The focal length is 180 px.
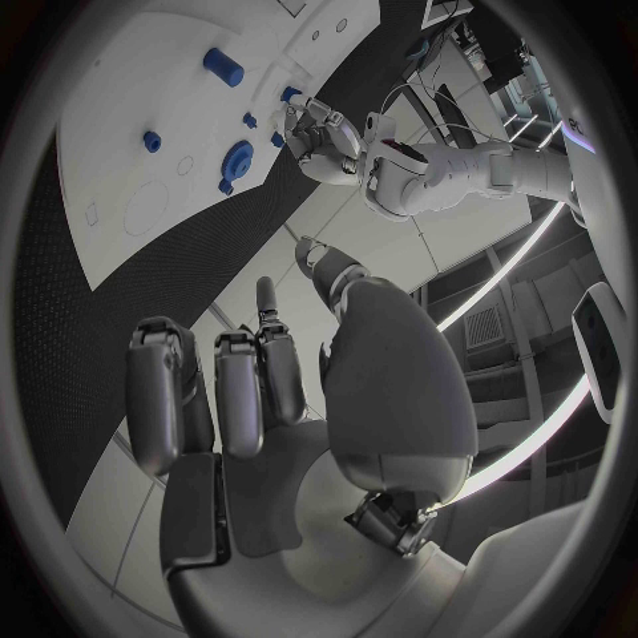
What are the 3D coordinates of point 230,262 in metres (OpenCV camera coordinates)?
(-0.341, -0.185, 0.673)

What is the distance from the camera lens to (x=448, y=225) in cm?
118.1

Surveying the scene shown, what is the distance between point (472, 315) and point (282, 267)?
248.4 cm

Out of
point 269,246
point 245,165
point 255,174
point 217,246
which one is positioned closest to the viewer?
point 245,165

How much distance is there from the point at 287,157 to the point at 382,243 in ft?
3.758

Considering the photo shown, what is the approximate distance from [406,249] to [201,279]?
4.735ft

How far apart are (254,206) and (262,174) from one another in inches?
5.32

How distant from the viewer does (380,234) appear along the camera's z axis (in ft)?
4.376

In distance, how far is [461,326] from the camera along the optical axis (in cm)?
224.5

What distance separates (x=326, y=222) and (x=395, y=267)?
0.649 metres

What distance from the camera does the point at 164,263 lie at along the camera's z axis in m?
0.253

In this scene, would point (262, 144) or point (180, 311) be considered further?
point (180, 311)

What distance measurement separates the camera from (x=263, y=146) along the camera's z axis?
27.2 centimetres

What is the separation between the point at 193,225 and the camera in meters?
0.266

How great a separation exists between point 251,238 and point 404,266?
123.2cm

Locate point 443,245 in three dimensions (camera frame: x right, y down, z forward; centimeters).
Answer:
(110.7, -50.5, 125.0)

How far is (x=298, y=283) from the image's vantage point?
3.841ft

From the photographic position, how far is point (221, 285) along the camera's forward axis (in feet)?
2.570

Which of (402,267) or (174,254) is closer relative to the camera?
(174,254)

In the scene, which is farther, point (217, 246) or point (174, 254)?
point (217, 246)

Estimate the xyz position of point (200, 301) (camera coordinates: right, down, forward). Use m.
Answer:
(-0.445, -0.055, 0.614)

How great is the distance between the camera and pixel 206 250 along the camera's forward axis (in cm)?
39.6

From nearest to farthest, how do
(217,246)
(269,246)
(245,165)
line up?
(245,165)
(217,246)
(269,246)
